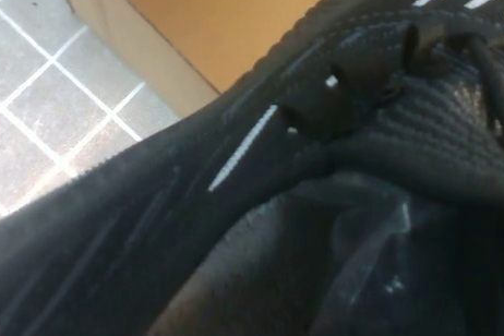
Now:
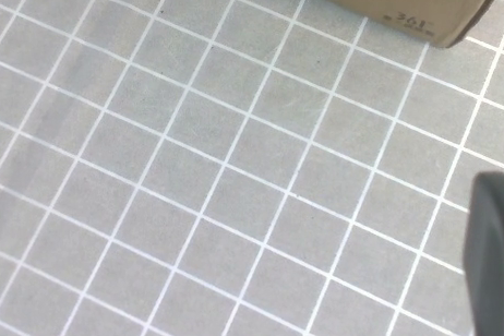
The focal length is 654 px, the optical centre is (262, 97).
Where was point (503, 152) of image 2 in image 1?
out of view
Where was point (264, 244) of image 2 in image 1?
out of view
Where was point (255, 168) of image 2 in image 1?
out of view
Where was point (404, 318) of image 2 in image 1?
out of view
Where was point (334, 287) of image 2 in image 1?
out of view
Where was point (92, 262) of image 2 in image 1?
out of view
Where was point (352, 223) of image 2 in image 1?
out of view
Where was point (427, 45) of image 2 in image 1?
out of view
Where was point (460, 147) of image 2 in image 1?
out of view
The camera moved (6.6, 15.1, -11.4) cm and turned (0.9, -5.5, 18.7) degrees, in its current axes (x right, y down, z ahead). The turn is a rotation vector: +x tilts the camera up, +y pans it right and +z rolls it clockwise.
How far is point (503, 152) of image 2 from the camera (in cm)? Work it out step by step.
Match in image 1: out of view, so can't triangulate
Depth ≈ 45.5 cm
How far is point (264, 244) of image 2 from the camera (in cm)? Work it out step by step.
Match in image 1: out of view, so can't triangulate
Depth ≈ 44.3 cm
